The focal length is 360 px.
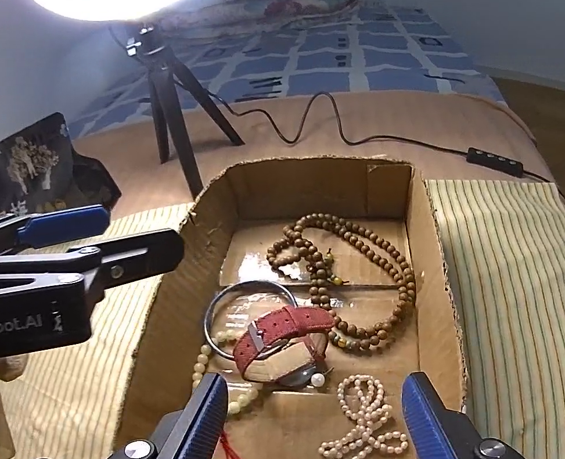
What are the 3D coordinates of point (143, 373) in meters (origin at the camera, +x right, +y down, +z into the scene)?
(-0.084, 0.081, 0.188)

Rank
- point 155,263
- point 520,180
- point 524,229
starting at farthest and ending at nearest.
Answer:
1. point 520,180
2. point 524,229
3. point 155,263

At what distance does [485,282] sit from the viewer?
0.245 meters

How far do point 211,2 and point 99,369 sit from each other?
1094mm

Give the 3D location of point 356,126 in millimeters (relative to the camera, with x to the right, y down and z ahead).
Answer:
(95, -137, 452)

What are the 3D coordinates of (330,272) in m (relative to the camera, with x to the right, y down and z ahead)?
(0.036, 0.032, 0.263)

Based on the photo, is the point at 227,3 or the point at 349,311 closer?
the point at 349,311

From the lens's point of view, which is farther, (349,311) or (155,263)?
(349,311)

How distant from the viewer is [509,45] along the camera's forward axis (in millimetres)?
1246

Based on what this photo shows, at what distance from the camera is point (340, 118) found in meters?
0.475

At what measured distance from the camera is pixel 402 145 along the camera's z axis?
40.8 cm

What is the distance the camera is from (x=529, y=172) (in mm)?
341

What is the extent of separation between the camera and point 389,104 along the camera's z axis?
1.613 ft

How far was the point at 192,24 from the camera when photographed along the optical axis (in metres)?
1.004

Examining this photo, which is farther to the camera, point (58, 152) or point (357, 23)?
point (357, 23)

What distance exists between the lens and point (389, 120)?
456 mm

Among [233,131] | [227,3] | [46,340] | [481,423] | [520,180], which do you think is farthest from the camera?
[227,3]

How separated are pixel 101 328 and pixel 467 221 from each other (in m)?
0.345

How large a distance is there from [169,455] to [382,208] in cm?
27.2

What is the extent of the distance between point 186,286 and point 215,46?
95.7 cm

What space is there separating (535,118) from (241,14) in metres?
1.109

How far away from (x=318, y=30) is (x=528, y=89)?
41.61 inches

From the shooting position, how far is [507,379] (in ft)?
0.625
